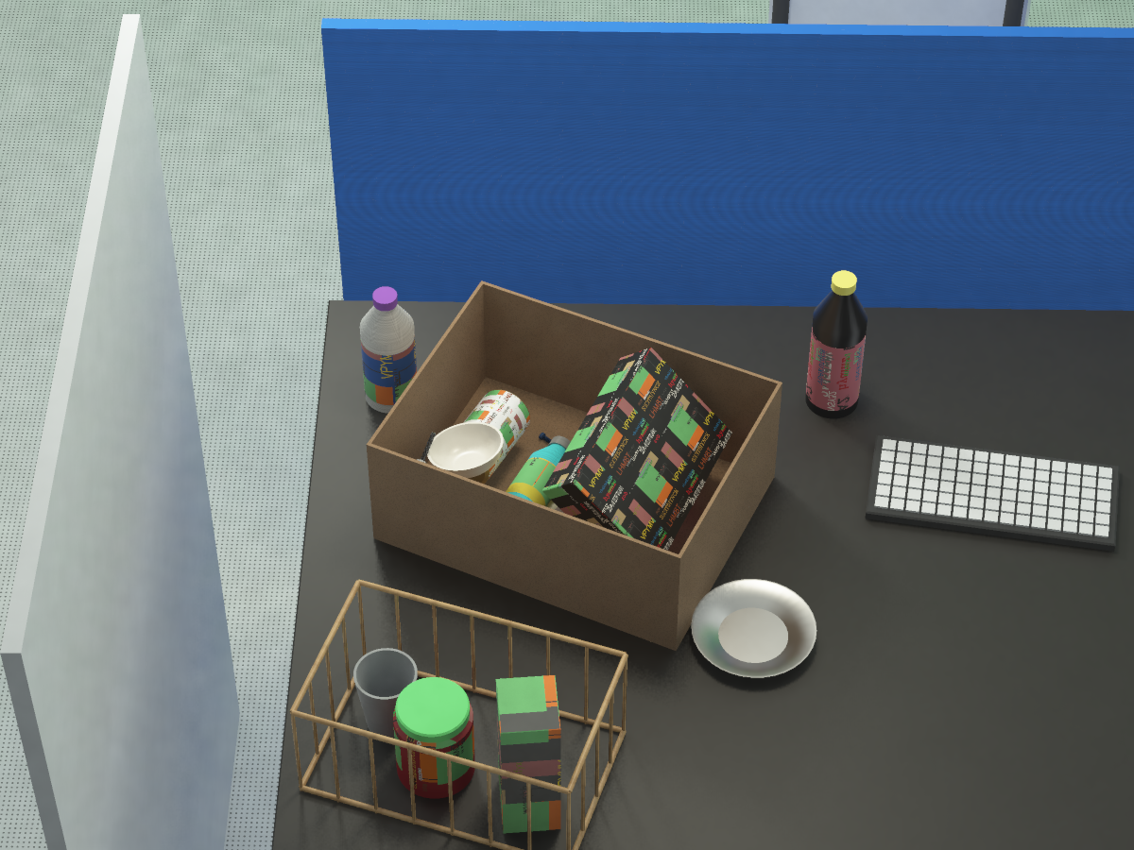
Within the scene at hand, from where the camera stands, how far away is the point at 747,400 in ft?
11.079

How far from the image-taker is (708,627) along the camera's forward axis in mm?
3286

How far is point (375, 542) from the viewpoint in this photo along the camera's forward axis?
3.387m

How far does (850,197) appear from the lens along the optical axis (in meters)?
3.825

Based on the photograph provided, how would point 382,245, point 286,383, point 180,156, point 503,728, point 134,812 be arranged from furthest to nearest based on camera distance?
point 180,156 → point 286,383 → point 382,245 → point 134,812 → point 503,728

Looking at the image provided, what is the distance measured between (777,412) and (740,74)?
1.773 feet

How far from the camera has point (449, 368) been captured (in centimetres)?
343.1

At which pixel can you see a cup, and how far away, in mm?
(383, 686), 3199 mm

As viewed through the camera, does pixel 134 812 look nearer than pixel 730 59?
Yes

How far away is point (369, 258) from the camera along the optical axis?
3.926 m

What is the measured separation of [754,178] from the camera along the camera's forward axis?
3801mm

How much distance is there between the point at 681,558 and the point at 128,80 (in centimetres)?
84.8

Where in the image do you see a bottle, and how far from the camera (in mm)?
(836, 350), 3432 mm

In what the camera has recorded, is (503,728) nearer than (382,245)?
Yes

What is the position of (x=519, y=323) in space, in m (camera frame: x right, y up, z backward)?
(-0.059, 0.126, -3.465)

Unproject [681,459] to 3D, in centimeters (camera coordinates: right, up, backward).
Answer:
(13.6, -4.1, -332.7)

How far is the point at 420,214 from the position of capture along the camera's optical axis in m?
3.862

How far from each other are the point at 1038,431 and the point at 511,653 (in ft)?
2.568

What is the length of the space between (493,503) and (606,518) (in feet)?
0.430
